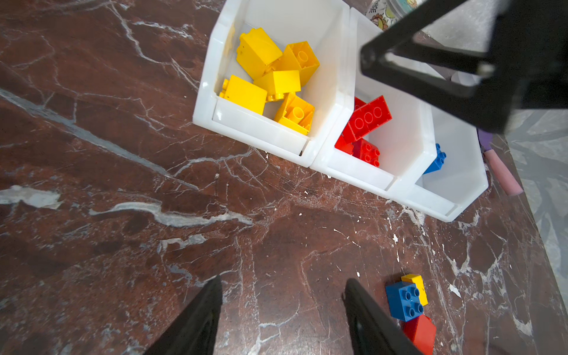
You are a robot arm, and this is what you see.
| the yellow brick at (259, 51) distance (gripper tips) | 21.8 cm |
| the smooth white plastic bin at (294, 21) along-axis offset from the gripper tips | 24.3 cm |
| gripper-frame offset to the blue plastic brick at (403, 293) | 14.0 cm right, 13.0 cm down, 8.6 cm forward |
| L/R offset from the gripper to the smooth white plastic bin at (294, 21) | 1.6 cm right |
